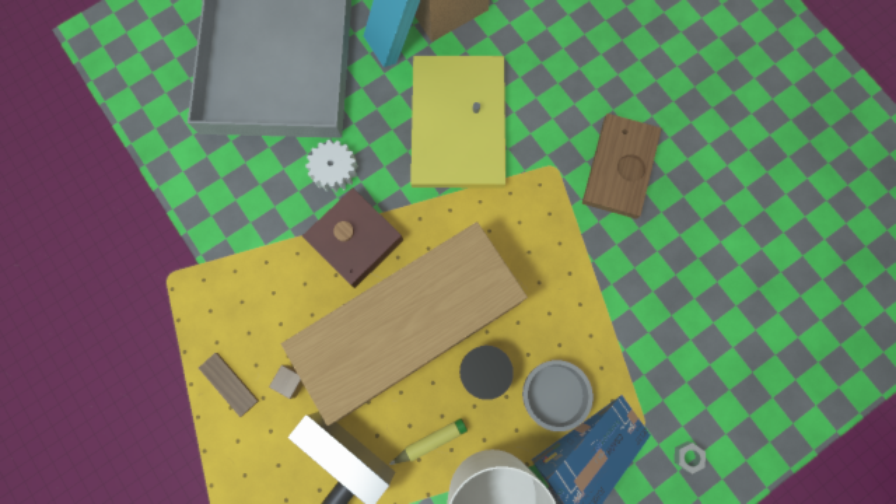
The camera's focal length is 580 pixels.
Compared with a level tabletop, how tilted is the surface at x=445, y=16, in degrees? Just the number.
90

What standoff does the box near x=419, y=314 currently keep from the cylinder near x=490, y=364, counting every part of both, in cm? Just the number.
1.3

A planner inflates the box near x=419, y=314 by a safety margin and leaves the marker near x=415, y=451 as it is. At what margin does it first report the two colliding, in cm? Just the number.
5.8

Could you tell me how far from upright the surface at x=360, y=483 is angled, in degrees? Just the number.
90

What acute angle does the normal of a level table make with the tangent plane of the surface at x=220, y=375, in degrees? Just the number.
90

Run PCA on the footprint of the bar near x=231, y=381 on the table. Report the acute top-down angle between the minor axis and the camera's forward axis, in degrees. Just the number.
46

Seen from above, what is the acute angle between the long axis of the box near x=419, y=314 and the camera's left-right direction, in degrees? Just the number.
32

